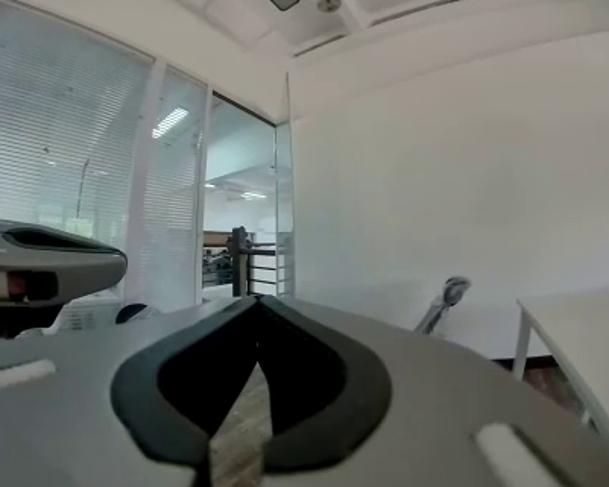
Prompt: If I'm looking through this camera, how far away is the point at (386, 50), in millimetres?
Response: Estimated at 1716 mm.

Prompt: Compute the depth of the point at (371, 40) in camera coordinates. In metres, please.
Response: That's 1.789 m.

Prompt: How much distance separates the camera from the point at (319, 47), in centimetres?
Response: Its depth is about 206.4 cm.

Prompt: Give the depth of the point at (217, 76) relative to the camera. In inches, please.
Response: Around 53.0 in.

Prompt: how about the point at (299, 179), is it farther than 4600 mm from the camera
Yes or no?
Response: No.

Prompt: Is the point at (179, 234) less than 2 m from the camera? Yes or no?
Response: Yes.

